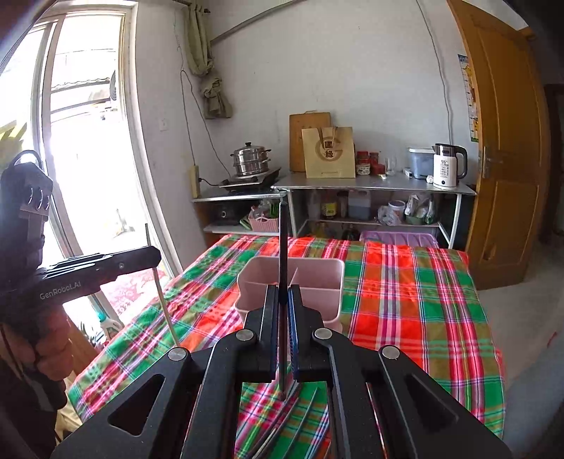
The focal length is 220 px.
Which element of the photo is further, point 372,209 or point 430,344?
point 372,209

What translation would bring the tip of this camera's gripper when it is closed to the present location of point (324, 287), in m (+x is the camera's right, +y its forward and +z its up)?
(0.067, 0.195, -0.042)

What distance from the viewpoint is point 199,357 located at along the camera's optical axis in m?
0.065

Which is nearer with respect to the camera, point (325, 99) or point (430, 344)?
point (430, 344)

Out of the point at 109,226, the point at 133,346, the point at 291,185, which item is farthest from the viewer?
the point at 109,226

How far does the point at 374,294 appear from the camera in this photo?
16.07 inches

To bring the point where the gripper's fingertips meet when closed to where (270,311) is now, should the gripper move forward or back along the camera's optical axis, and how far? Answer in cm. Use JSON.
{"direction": "back", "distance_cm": 3.8}

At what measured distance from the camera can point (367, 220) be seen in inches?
55.99

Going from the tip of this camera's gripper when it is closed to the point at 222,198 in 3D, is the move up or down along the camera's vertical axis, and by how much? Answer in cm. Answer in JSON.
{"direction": "up", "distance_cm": 28.8}

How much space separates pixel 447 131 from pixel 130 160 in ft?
7.060

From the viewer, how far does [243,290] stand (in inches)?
12.49

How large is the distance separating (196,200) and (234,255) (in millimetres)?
998

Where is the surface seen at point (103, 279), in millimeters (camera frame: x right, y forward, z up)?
(-128, 116, -30)

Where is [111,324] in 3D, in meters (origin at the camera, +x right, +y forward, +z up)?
(-0.985, 0.906, -0.508)

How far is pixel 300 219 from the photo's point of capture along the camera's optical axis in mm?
1459

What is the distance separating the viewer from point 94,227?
260.0 centimetres

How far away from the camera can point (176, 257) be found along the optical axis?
144.2 cm

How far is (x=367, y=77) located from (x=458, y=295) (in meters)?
1.451

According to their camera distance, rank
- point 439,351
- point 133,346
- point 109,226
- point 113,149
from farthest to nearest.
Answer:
1. point 109,226
2. point 113,149
3. point 133,346
4. point 439,351

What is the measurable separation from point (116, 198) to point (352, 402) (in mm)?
4046

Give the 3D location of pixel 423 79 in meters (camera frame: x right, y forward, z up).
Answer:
(0.969, 0.932, 1.069)

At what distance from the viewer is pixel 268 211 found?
1.370 metres

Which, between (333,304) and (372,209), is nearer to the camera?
(333,304)

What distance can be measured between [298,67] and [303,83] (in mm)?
142

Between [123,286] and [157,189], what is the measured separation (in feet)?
3.838

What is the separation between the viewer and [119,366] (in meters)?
0.291

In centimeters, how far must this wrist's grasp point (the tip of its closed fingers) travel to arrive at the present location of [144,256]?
12.1
